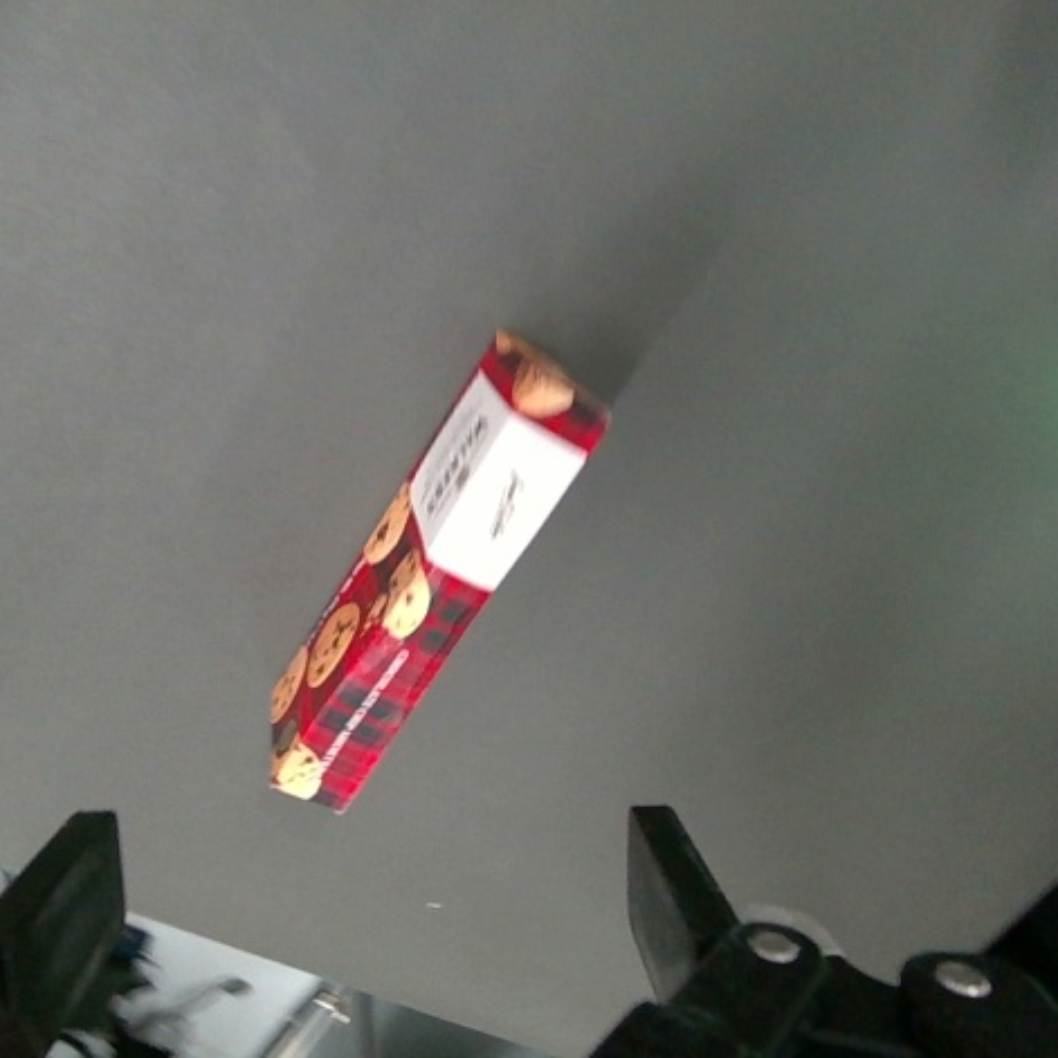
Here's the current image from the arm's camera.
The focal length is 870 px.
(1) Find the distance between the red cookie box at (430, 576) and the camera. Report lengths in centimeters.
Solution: approximately 38.8 cm
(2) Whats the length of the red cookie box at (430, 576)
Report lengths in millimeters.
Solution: approximately 252 mm
